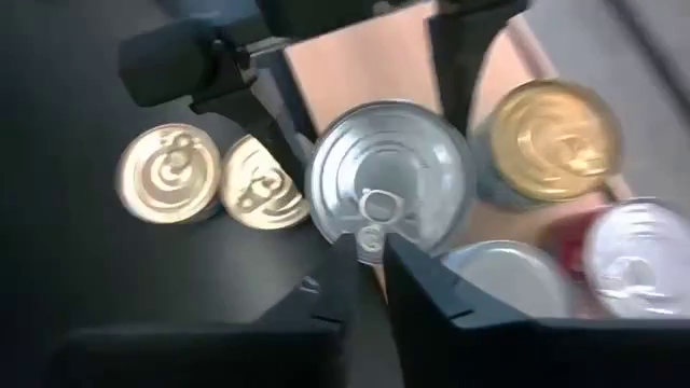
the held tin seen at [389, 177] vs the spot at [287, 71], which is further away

The spot at [287, 71].

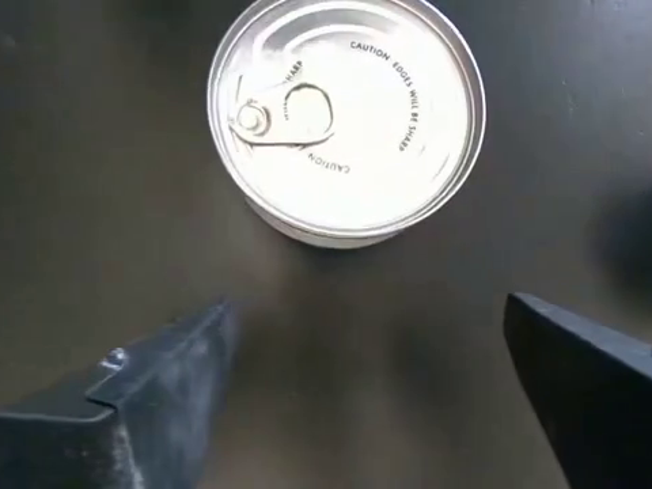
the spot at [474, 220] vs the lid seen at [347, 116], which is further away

The spot at [474, 220].

